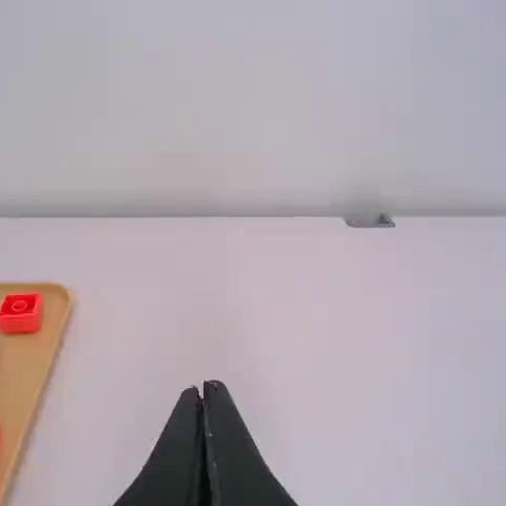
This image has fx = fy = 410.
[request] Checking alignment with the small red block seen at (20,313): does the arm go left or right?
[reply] left
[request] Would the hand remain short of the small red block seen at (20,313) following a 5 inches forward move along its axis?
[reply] yep
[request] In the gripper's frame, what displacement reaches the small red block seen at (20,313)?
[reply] left 6.3 inches, then down 5.2 inches, then forward 9.2 inches
